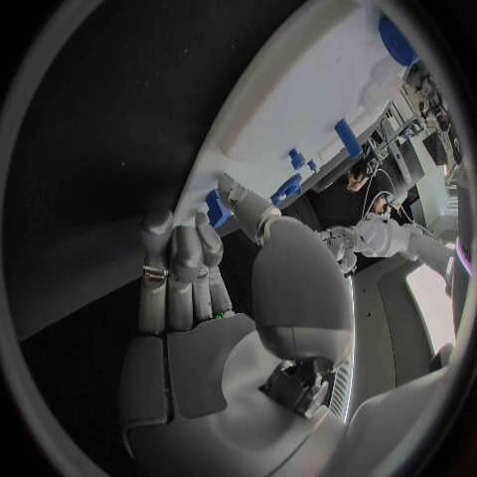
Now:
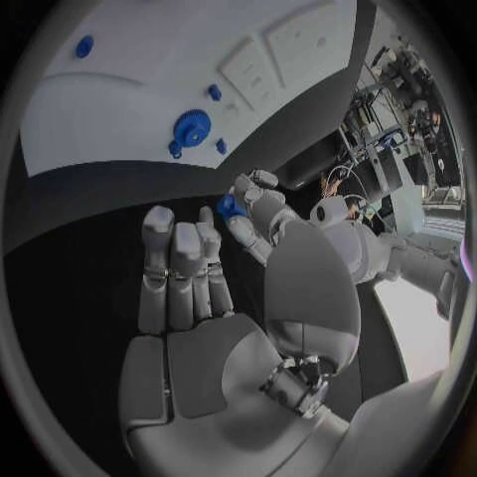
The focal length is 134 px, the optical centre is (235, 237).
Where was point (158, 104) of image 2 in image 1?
[279, 179]
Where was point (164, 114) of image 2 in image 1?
[278, 183]
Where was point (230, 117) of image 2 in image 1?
[306, 173]
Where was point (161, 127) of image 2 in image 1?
[272, 190]
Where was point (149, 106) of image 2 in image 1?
[274, 181]
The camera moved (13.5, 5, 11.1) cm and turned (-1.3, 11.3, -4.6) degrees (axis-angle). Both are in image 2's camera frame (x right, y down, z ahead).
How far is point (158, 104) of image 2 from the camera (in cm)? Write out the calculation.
Same point in image 1: (279, 179)
Lens distortion: too large to triangulate
Depth ≈ 11.8 cm
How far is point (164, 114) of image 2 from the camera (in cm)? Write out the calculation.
Same point in image 1: (278, 183)
Lens distortion: too large to triangulate
Depth ≈ 13.6 cm
